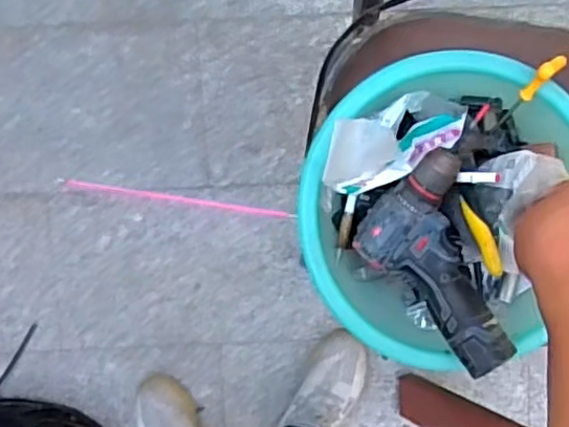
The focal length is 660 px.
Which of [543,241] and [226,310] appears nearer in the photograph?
[543,241]

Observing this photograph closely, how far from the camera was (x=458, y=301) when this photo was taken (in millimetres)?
639

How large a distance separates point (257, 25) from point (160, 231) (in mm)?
412

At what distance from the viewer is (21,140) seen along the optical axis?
1254mm

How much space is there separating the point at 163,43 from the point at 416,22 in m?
0.584

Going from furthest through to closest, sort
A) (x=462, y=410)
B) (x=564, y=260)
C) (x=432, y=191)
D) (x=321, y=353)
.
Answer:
(x=321, y=353), (x=462, y=410), (x=432, y=191), (x=564, y=260)

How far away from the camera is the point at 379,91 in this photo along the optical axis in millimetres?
676

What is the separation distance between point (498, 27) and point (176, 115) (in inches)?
25.13

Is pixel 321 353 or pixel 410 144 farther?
pixel 321 353

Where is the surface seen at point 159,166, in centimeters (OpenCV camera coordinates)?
(-22.7, -8.5, 125.0)

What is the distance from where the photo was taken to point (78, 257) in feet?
4.125

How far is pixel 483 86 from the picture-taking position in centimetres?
68.2

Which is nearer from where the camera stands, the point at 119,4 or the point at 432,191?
the point at 432,191

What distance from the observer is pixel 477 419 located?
1101mm

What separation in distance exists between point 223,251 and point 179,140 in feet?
0.714

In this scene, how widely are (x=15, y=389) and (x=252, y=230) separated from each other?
53.9 cm

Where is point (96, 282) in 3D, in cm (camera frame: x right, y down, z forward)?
(-34.6, 13.0, 126.0)

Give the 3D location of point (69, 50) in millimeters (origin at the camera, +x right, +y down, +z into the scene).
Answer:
(-379, -286, 1237)

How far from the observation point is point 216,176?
123.9 cm

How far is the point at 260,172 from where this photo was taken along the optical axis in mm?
1252

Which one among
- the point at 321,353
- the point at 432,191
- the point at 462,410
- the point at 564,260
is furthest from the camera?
the point at 321,353

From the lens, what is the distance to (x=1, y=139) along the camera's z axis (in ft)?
4.117

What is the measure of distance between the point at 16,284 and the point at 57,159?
24.5 cm
